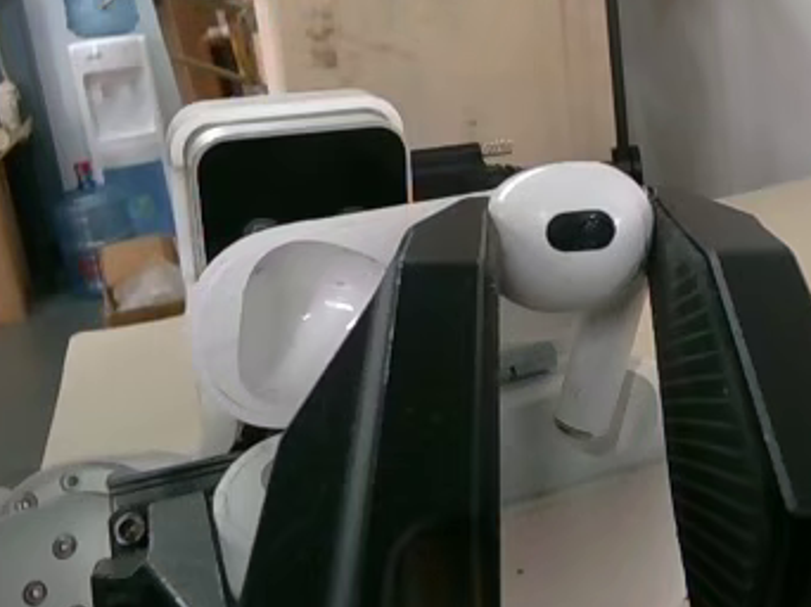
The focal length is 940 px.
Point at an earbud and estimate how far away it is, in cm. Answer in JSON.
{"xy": [572, 221], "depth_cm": 9.6}
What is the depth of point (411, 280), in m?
0.07
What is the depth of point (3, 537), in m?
0.21
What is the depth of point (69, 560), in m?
0.21
